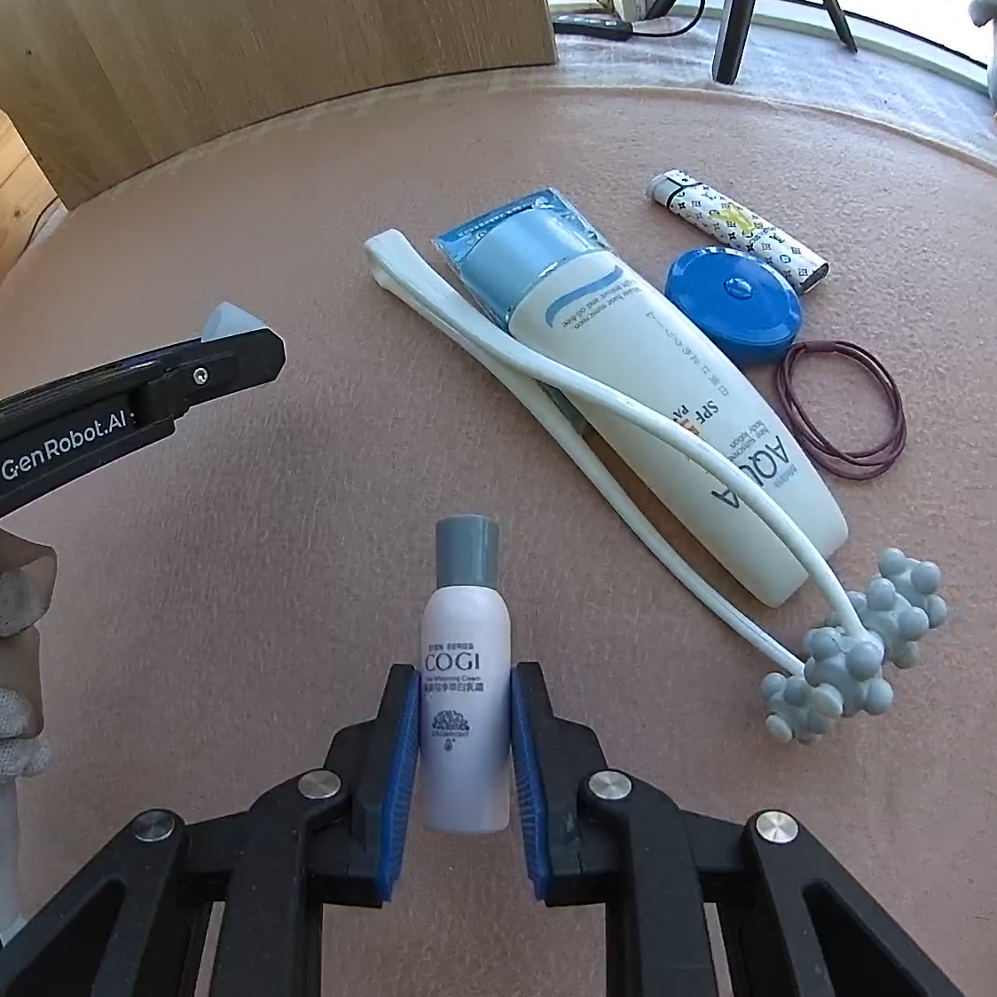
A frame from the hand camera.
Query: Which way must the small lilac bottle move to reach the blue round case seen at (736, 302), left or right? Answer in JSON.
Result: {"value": "right"}
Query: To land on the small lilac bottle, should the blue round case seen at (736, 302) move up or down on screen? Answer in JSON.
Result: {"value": "down"}
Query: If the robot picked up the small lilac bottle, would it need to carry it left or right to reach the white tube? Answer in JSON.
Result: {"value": "right"}
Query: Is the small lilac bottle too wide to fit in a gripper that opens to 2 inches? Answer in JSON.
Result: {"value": false}
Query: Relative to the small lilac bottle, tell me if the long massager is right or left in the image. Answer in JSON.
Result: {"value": "right"}
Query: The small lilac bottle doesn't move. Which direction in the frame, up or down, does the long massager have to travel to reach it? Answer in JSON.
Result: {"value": "down"}
